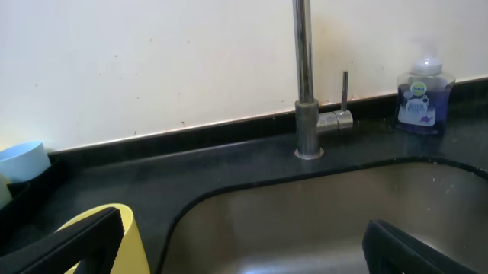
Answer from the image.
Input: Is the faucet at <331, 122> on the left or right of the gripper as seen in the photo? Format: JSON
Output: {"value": "right"}
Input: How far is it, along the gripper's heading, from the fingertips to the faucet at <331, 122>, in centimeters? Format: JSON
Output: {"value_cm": 31.3}
